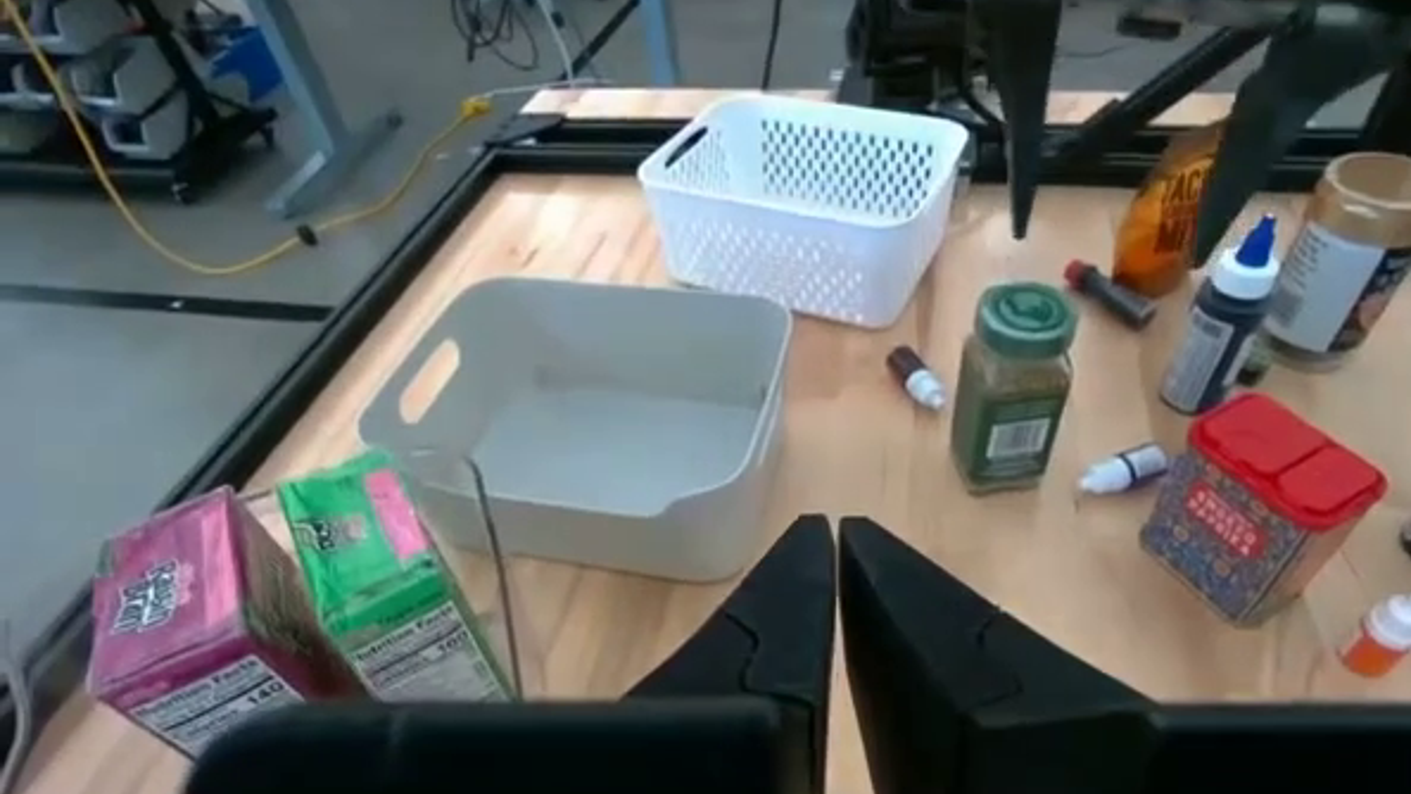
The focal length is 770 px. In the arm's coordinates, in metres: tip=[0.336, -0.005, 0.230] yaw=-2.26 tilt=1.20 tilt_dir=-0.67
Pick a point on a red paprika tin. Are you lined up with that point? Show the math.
Red paprika tin: pixel (1269, 488)
Going straight down, the gripper lands: below the picture
Gap right in the picture ≈ 0.185 m
Gap up in the picture ≈ 0.143 m
Picture right, in the arm's axes = (cos(yaw), sin(yaw)) = (cos(-2.26), sin(-2.26)) = (-0.636, -0.772)
Picture up, in the arm's axes = (-sin(yaw), cos(yaw)) = (0.772, -0.636)
Move = gap right · picture right + gap up · picture up = 0.185 · (-0.636, -0.772) + 0.143 · (0.772, -0.636) = (-0.007, -0.234) m
Goal = tip + move = (0.336, -0.005) + (-0.007, -0.234) = (0.329, -0.239) m
Distance to move = √((-0.007)² + (-0.234)²) = 0.234 m
Lined up (within 0.02 m)? 0.234 ≥ 0.02, so no
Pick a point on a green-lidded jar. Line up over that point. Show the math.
Green-lidded jar: pixel (1015, 367)
Going straight down, the gripper lands: below the picture
Gap right in the picture ≈ 0.098 m
Gap up in the picture ≈ 0.213 m
Picture right, in the arm's axes = (cos(yaw), sin(yaw)) = (cos(-2.26), sin(-2.26)) = (-0.636, -0.772)
Picture up, in the arm's axes = (-sin(yaw), cos(yaw)) = (0.772, -0.636)
Move = gap right · picture right + gap up · picture up = 0.098 · (-0.636, -0.772) + 0.213 · (0.772, -0.636) = (0.102, -0.211) m
Goal = tip + move = (0.336, -0.005) + (0.102, -0.211) = (0.438, -0.216) m
Distance to move = √(0.102² + (-0.211)²) = 0.234 m
Lined up before moving (within 0.02 m)? 0.234 ≥ 0.02, so no
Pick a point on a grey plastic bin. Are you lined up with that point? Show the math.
Grey plastic bin: pixel (609, 395)
Going straight down, the gripper lands: below the picture
Gap right in the picture ≈ -0.119 m
Gap up in the picture ≈ 0.303 m
Picture right, in the arm's axes = (cos(yaw), sin(yaw)) = (cos(-2.26), sin(-2.26)) = (-0.636, -0.772)
Picture up, in the arm's axes = (-sin(yaw), cos(yaw)) = (0.772, -0.636)
Move = gap right · picture right + gap up · picture up = -0.119 · (-0.636, -0.772) + 0.303 · (0.772, -0.636) = (0.310, -0.101) m
Goal = tip + move = (0.336, -0.005) + (0.310, -0.101) = (0.646, -0.106) m
Distance to move = √(0.310² + (-0.101)²) = 0.326 m
Lined up (within 0.02 m)? 0.326 ≥ 0.02, so no
